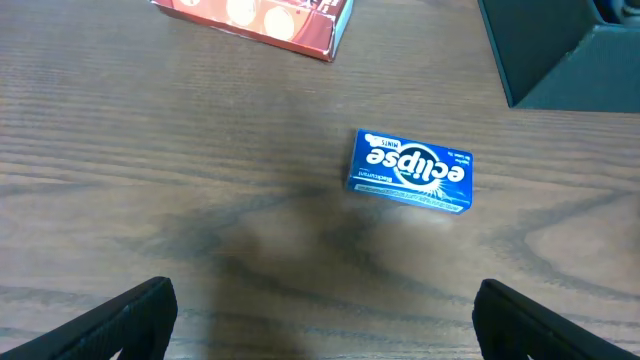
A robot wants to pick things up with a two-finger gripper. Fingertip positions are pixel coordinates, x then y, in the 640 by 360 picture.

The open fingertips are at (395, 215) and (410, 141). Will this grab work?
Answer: Yes

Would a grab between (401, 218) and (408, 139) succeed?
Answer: Yes

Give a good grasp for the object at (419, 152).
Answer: [[393, 128], [400, 228]]

